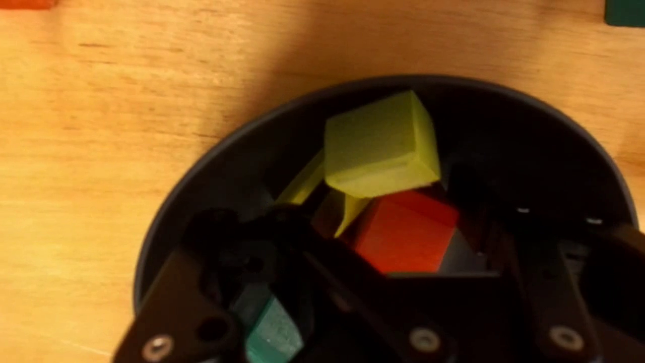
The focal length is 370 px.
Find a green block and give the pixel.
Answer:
(277, 336)

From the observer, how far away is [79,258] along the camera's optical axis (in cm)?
17.7

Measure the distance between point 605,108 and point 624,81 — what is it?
0.041 ft

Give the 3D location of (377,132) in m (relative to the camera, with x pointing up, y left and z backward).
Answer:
(0.017, -0.018, -0.123)

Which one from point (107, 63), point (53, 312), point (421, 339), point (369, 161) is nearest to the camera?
point (421, 339)

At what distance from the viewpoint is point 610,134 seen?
0.170 meters

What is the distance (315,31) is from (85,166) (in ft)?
0.376

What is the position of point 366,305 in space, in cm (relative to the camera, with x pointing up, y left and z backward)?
(-2.5, -0.9, -7.5)

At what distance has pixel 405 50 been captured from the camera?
152 mm

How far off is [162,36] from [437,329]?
14.2 cm

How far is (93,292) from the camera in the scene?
0.184 m

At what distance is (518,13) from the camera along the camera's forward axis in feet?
0.490

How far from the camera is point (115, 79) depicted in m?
0.149

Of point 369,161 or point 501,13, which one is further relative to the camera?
point 501,13

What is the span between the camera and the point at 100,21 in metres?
0.142

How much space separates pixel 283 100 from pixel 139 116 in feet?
0.199

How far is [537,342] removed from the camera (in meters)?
0.068

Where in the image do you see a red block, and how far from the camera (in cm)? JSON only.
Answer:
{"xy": [408, 232], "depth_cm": 15.2}

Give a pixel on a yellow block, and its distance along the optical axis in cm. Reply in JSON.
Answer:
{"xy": [376, 141], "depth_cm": 12.2}

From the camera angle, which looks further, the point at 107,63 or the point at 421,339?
the point at 107,63
